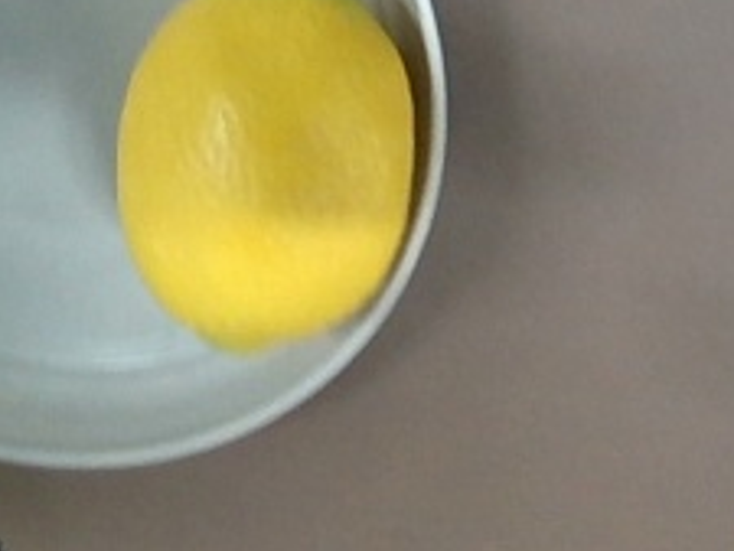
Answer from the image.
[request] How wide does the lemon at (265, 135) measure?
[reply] Around 2.8 inches.
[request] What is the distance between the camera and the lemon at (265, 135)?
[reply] Around 10.0 inches.
